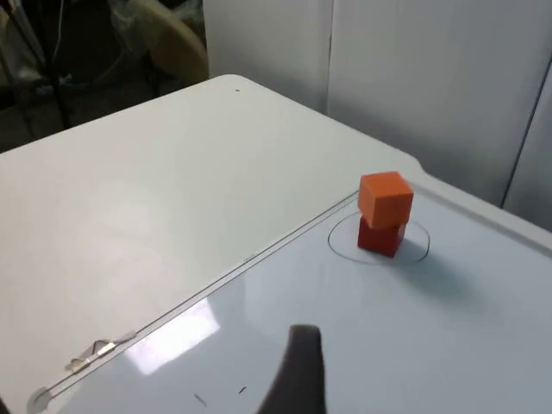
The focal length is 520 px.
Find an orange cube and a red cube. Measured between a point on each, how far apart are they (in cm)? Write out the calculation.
Orange cube: pixel (385, 197), depth ≈ 62.2 cm
Red cube: pixel (379, 238), depth ≈ 67.4 cm
Difference in the image plane ≈ 5.1 cm
Depth difference = 67.4 - 62.2 = 5.2 cm
Straight-line distance = √(difference in the image plane² + depth difference²) = √(5.1² + 5.2²) = 7.3 cm
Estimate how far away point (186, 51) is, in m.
1.95
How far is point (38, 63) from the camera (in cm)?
252.6
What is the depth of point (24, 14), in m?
2.36
